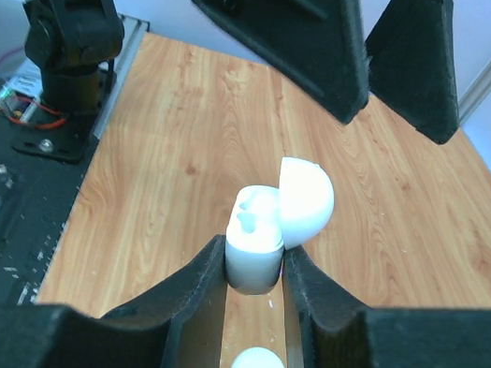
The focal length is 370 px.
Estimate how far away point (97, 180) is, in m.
0.409
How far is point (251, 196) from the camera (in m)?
0.126
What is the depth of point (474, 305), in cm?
46.6
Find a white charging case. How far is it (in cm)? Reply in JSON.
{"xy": [272, 219], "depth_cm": 12.1}
